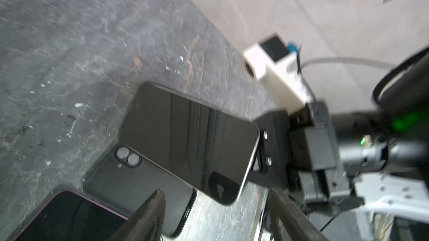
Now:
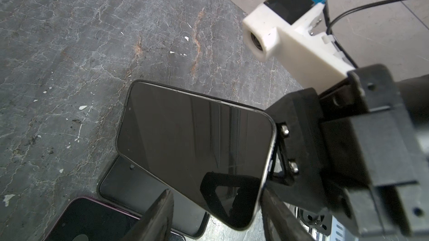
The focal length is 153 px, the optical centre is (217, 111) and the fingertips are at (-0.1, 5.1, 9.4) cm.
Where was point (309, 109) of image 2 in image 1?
[282, 122]
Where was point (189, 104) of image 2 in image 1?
[187, 113]
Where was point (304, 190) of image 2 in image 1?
[274, 177]
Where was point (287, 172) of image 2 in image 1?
[263, 166]
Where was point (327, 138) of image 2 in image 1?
[291, 142]
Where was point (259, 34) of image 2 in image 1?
[253, 65]
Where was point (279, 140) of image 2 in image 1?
[260, 143]
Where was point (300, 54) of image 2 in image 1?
[279, 84]
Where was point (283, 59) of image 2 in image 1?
[267, 86]
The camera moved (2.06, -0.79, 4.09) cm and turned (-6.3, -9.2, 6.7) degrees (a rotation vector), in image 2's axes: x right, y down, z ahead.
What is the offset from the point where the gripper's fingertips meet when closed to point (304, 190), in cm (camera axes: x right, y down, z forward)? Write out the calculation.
Match in image 1: (274, 177)
Lens distortion: small
Corrected for the turn = (274, 177) rotated by (6.3, 9.2, -6.7) degrees = (308, 154)
Shift in y = 154 - 190 = -36 px
Pixels from centre = 154 - 111 = 43 px
Depth = (focal length * move down - pixels from centre * move ahead) / shift = (153 * (-0.79) - 43 * 4.09) / (-36) = (-120.87 - 175.87) / (-36) = -296.74 / (-36) = 8.2 cm
Right of the camera ~ 4.7 cm
Down from the camera ~ 4.0 cm
From the fingertips = (right, down, depth) - fingertips = (4.7, 4.0, 8.2) - (-0.1, 5.1, 9.4) = (4.8, -1.1, -1.2) cm
Between the fingers? maybe
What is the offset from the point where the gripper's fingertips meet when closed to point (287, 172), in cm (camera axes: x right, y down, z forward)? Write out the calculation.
Match in image 1: (263, 166)
Lens distortion: small, but non-square pixels can throw off triangulation
Depth by eye ~ 9.9 cm
Right of the camera ~ 4.5 cm
Down from the camera ~ 3.7 cm
From the fingertips = (right, down, depth) - fingertips = (4.5, 3.7, 9.9) - (-0.1, 5.1, 9.4) = (4.6, -1.4, 0.5) cm
Between the fingers? maybe
